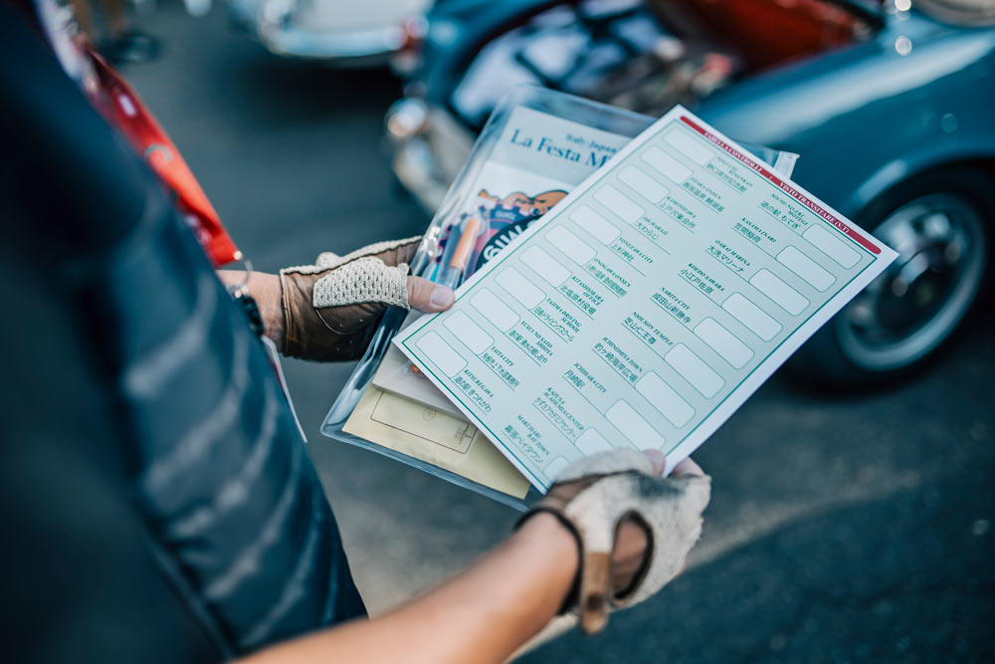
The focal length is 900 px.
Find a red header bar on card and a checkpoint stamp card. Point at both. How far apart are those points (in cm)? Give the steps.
Red header bar on card: pixel (784, 187), depth ~ 59.1 cm
Checkpoint stamp card: pixel (642, 302), depth ~ 56.5 cm
Difference across the image ~ 12.4 cm
Depth difference = 59.1 - 56.5 = 2.6 cm
Distance = sqrt(difference across the image**2 + depth difference**2) = sqrt(12.4**2 + 2.6**2) = 12.7 cm
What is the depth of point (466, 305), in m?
0.583
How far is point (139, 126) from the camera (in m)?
0.648
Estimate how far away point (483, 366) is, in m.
0.558
